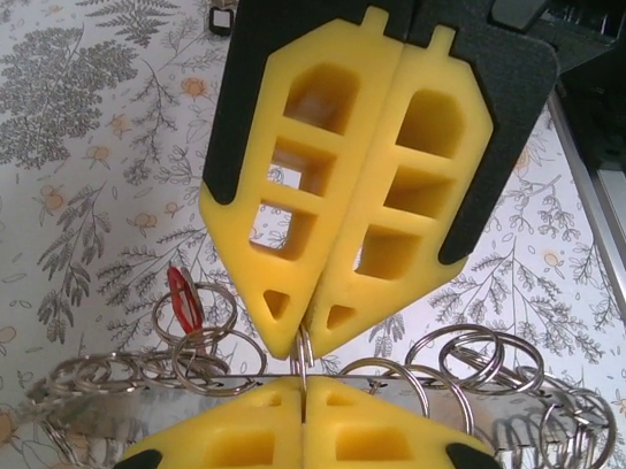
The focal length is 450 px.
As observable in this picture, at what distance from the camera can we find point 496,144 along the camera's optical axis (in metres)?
0.08

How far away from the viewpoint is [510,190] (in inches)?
13.16

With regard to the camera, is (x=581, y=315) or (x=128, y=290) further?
(x=581, y=315)

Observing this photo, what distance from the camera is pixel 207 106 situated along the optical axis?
34.5cm

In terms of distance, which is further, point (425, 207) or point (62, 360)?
point (62, 360)

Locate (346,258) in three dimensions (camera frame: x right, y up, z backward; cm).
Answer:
(0.6, -0.4, -8.2)

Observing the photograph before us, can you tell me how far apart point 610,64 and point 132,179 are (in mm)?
380

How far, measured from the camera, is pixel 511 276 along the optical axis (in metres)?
0.30

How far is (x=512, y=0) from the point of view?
0.226ft

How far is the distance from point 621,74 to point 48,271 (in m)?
0.45

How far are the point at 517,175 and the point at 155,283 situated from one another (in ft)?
0.89

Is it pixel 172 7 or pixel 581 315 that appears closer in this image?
pixel 581 315

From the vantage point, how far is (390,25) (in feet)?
0.22

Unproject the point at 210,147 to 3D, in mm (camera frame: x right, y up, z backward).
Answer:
(-17, 14, -73)

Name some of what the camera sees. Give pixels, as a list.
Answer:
- red key (184, 299)
- keyring (304, 362)

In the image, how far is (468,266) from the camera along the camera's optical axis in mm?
296

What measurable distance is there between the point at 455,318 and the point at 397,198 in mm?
208

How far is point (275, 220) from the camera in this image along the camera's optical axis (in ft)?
0.98
